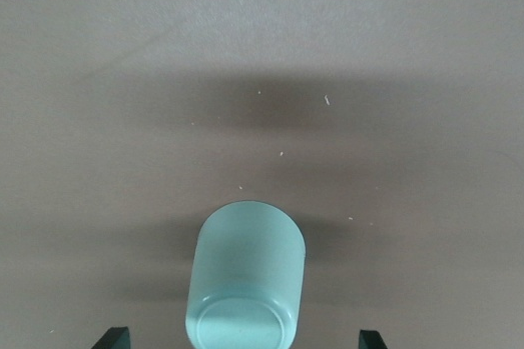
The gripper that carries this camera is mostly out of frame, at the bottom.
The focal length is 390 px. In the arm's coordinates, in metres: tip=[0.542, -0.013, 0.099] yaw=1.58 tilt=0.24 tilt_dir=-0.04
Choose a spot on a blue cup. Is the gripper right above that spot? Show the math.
Blue cup: at (241, 322)
Spot straight below the gripper: (251, 309)
Gap right in the picture ≈ -0.005 m
Gap up in the picture ≈ -0.009 m
Picture right, in the arm's axes = (cos(yaw), sin(yaw)) = (cos(1.58), sin(1.58)) = (-0.009, 1.000)
Picture up, in the arm's axes = (-sin(yaw), cos(yaw)) = (-1.000, -0.009)
Move = gap right * picture right + gap up * picture up = -0.005 * (-0.009, 1.000) + (-0.009) * (-1.000, -0.009) = (0.009, -0.005) m
New position = tip + move = (0.542, -0.013) + (0.009, -0.005) = (0.551, -0.018) m
Distance to move = sqrt(0.009^2 + (-0.005)^2) = 0.010 m
Lined up (within 0.02 m)? 0.010 < 0.02, so yes
